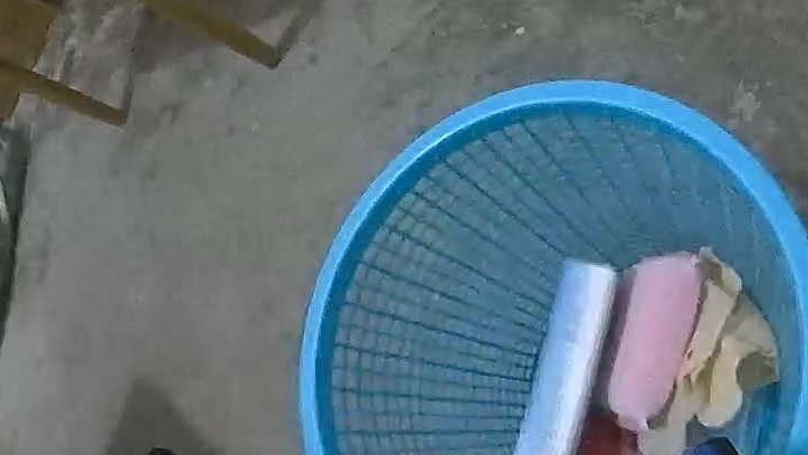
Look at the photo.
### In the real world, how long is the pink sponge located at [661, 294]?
It's about 10.0 cm long.

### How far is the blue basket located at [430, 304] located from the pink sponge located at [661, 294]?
I get 13.1 cm.

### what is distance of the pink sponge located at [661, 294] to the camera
About 36.6 cm from the camera.

